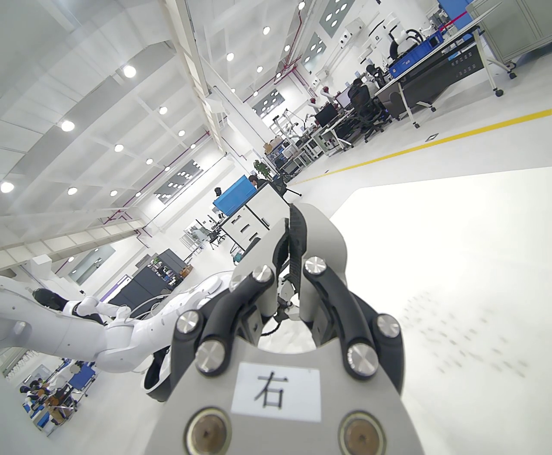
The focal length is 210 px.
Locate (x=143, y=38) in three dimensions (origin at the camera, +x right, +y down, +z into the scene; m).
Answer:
(-1.936, -2.545, 2.628)

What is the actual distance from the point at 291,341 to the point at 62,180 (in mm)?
5300

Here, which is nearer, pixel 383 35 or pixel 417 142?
pixel 417 142

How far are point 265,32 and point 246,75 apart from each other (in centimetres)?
126.6

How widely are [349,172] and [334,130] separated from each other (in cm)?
245.9

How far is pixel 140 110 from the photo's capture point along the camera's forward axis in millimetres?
3930

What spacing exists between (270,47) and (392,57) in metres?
3.746

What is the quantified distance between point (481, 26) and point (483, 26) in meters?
0.022

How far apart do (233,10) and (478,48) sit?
390.1cm

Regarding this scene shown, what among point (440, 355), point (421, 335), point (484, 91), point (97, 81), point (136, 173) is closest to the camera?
point (440, 355)

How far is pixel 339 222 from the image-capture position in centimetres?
65.5

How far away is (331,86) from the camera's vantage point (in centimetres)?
652.1

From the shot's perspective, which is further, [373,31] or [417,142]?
[373,31]

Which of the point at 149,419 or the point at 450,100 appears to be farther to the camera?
the point at 450,100

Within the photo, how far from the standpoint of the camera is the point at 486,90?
2.074 metres

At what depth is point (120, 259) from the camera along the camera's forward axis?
5.640 meters

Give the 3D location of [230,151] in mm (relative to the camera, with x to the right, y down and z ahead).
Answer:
(-1552, -2153, 6600)

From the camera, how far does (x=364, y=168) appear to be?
3192 millimetres

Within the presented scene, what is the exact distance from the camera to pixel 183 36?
2861 millimetres

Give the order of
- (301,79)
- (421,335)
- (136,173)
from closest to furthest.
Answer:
(421,335)
(136,173)
(301,79)

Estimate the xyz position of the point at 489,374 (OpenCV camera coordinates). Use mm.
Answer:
(200, 150, 171)

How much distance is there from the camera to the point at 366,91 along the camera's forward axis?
13.953 feet

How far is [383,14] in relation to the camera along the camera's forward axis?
16.629 ft
